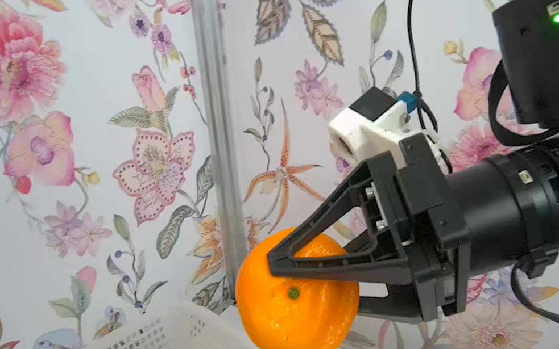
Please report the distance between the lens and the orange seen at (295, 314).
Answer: 20.1 cm
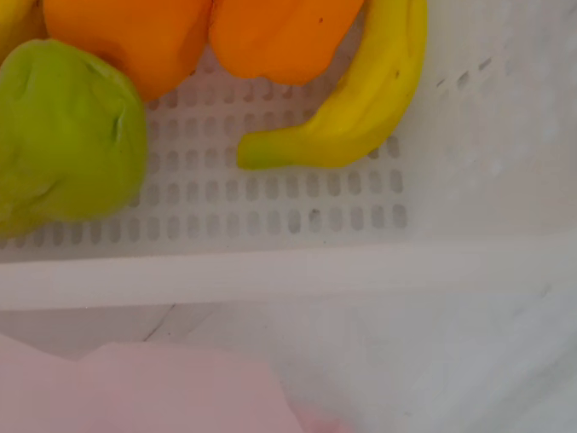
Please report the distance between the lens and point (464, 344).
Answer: 26.4 cm
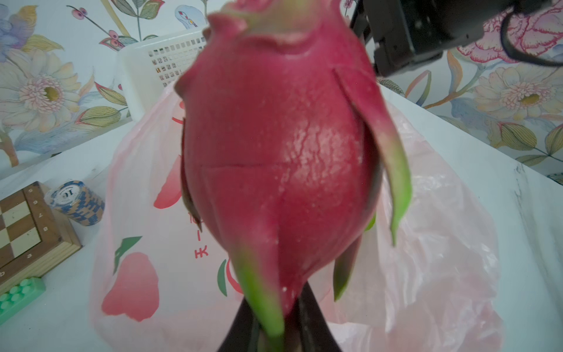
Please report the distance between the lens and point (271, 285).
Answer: 6.3 cm
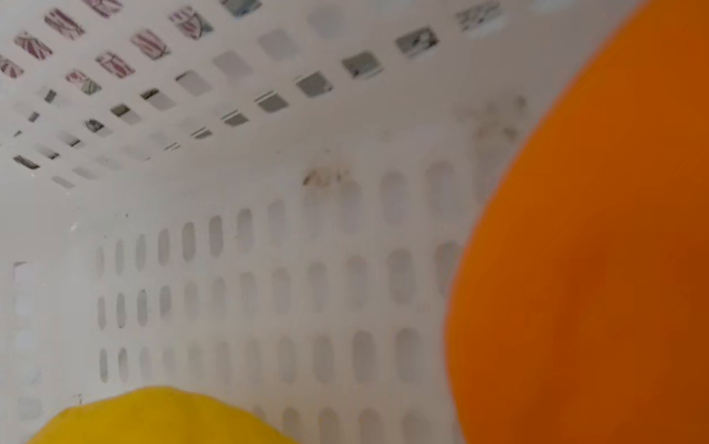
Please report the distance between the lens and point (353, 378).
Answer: 12.7 cm
